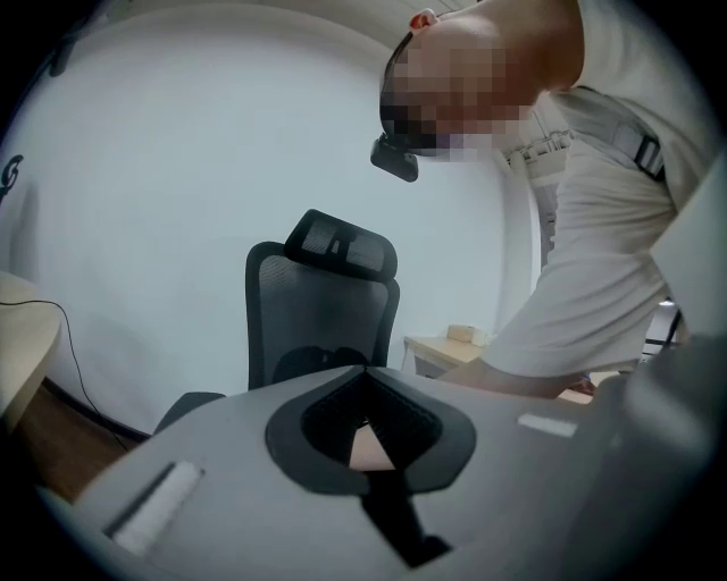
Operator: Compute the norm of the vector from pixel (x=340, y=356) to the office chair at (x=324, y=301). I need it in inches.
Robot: 6.2
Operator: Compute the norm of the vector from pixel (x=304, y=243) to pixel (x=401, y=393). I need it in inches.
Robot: 15.9
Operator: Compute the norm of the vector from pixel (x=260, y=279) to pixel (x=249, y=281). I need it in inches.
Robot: 1.1
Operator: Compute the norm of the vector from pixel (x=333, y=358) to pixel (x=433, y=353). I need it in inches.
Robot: 14.5
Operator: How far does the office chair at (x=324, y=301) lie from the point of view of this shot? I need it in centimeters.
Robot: 43.9
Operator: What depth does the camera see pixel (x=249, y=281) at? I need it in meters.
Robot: 0.356
